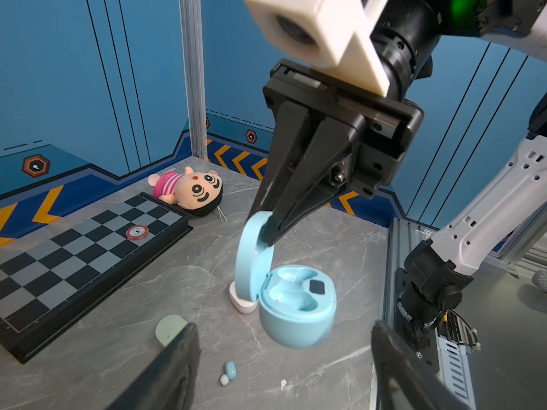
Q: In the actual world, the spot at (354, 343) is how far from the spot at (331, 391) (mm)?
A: 84 millimetres
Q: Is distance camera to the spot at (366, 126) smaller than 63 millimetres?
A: No
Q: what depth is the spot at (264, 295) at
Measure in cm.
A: 11.9 centimetres
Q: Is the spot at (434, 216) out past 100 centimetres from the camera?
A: No
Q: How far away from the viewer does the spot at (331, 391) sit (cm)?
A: 34.1 centimetres
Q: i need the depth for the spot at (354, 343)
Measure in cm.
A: 39.7 centimetres
